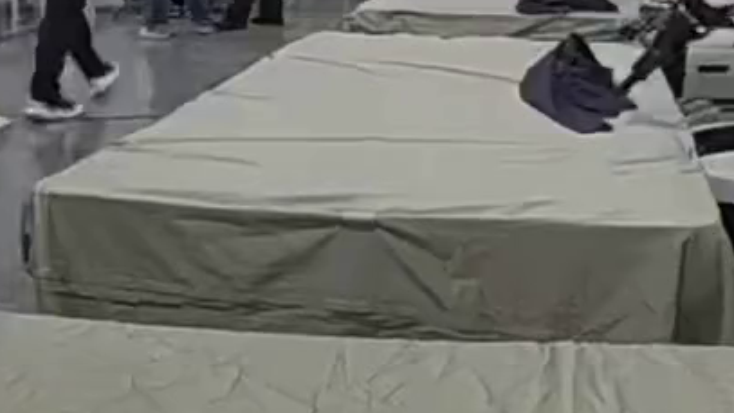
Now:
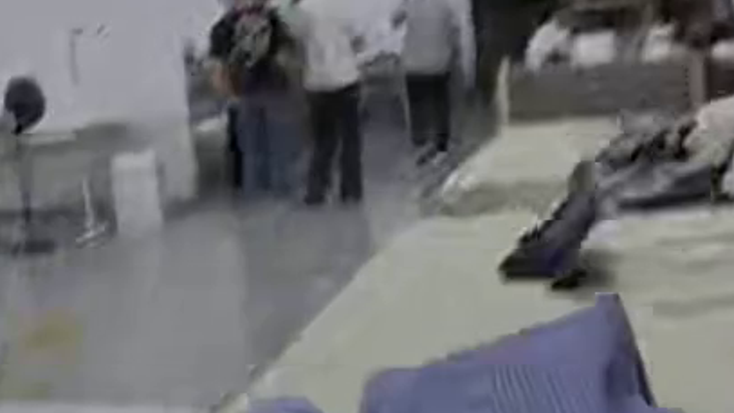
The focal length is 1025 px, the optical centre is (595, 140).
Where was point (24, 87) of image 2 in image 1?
out of view
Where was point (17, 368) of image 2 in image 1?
out of view
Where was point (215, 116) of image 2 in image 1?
out of view
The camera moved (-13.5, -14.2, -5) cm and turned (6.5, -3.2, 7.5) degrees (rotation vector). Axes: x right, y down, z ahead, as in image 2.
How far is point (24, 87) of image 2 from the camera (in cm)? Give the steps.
Same point in image 1: out of view, so can't triangulate
Depth ≈ 592.8 cm
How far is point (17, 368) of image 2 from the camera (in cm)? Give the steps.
Same point in image 1: out of view, so can't triangulate
Depth ≈ 363.6 cm
